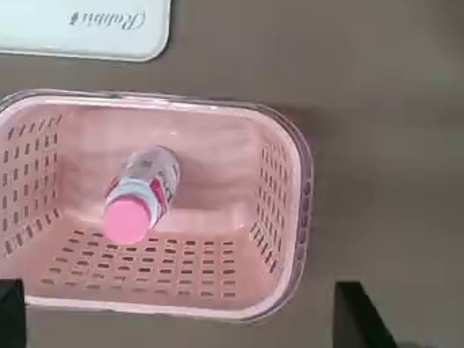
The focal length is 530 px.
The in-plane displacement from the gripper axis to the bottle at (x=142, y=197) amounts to 5 cm left and 5 cm down.
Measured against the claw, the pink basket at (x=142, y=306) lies left.
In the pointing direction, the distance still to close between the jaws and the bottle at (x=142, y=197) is 29 cm.
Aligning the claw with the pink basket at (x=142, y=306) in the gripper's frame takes 6 cm left and 16 cm down.
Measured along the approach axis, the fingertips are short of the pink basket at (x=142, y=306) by 31 cm.
